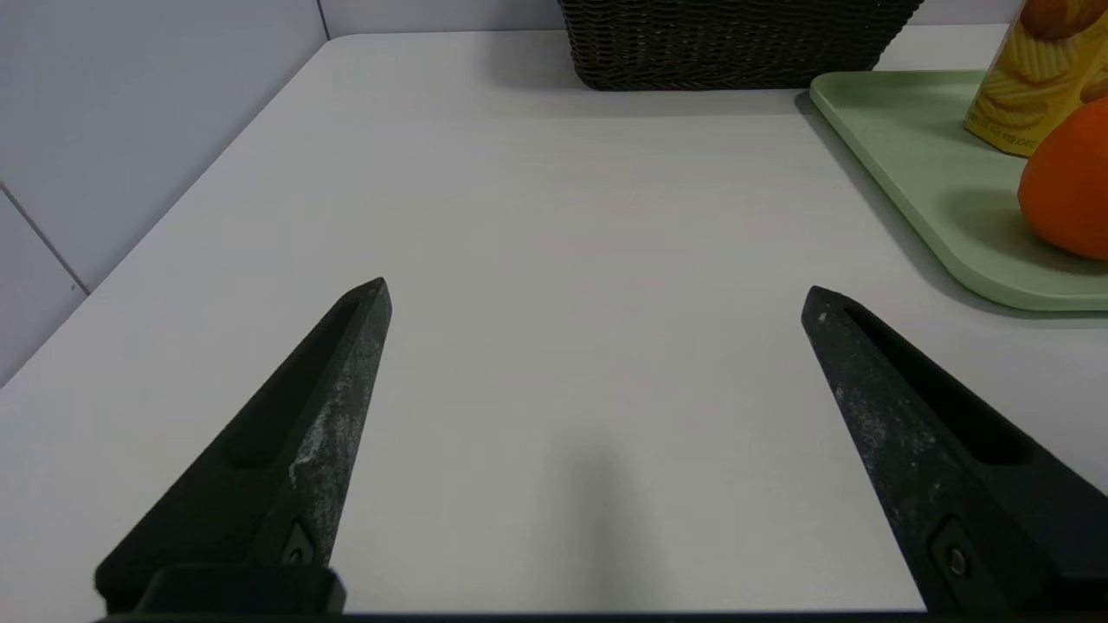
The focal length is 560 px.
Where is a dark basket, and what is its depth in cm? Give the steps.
Location: (652, 44)
Endpoints: (571, 44), (886, 44)
Size in the image = 886 - 571 = 315 px
Real size ≈ 23.5 cm
Depth = focal length × real size / size in the image = 560 × 23.5 / 315 = 41.8 cm
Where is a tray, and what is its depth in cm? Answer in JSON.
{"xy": [894, 111], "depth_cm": 40.0}
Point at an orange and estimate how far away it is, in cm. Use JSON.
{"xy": [1063, 184], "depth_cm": 25.5}
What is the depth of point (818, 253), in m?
0.28
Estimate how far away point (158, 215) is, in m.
0.33
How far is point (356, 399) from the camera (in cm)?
10.1
